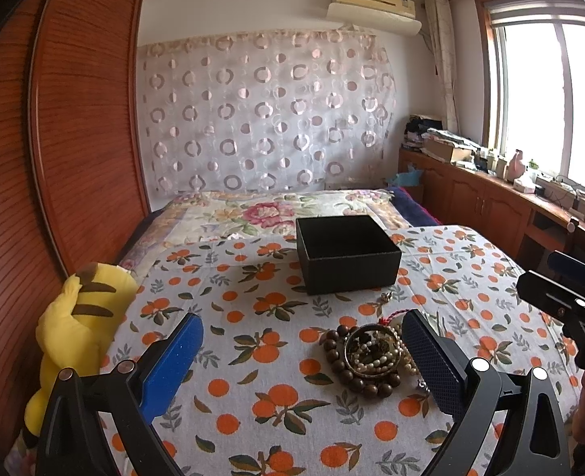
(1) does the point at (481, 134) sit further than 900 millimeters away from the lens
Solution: Yes
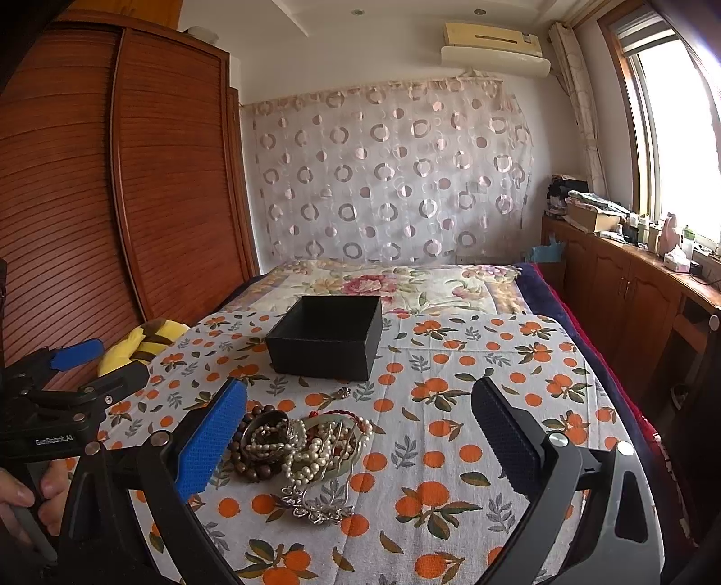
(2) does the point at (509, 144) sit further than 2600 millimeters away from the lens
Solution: No
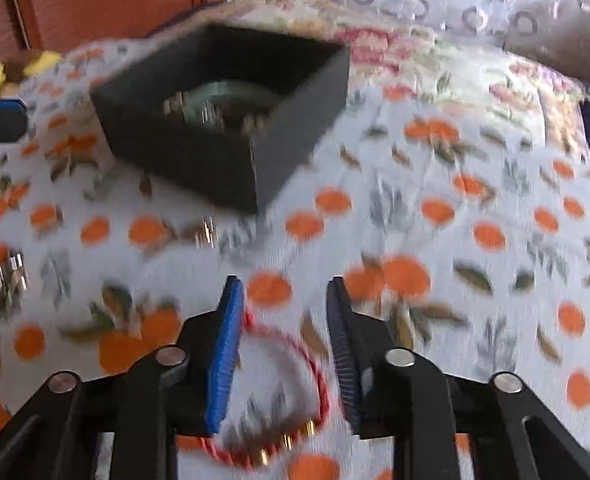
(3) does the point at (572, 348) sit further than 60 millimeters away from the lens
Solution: Yes
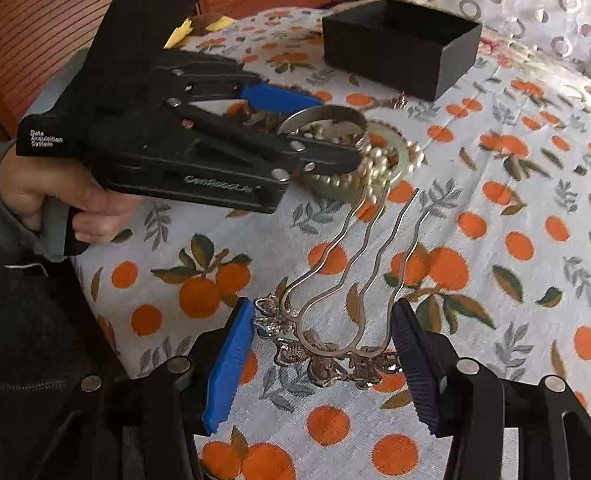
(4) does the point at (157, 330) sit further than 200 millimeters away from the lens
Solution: No
